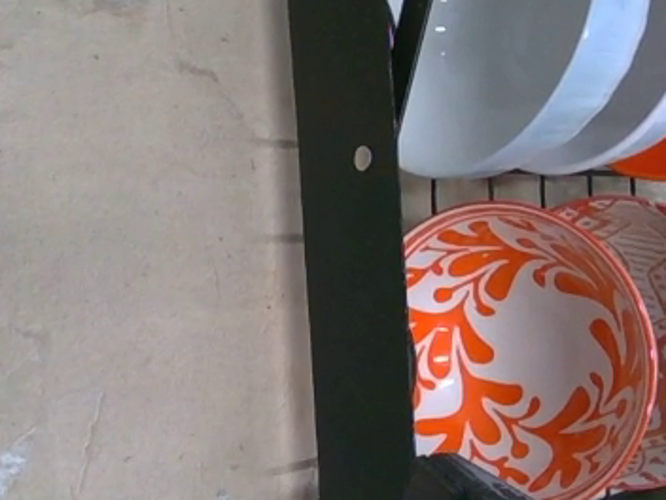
Is it the spot at 156,428 or the spot at 500,493 that's farther from the camera? Reply in plain English.
the spot at 156,428

What's the z-distance of the spot at 439,321 from the camera? Reply in plain English.
About 14 inches from the camera.

From this vantage point, how far off is the spot at 623,33? Reply in plain English.
Around 11 inches.

So how far away from us is the spot at 46,482 in this picture? Reply in plain English.
Maybe 10 inches.

Range to the spot at 608,211? Reply in plain English.
14 inches.

depth of the spot at 8,125
Reply in plain English.
Roughly 10 inches from the viewpoint.

Between the spot at 500,493 and the spot at 156,428, how far is it? Reply in plain English.
They're about 7 inches apart.

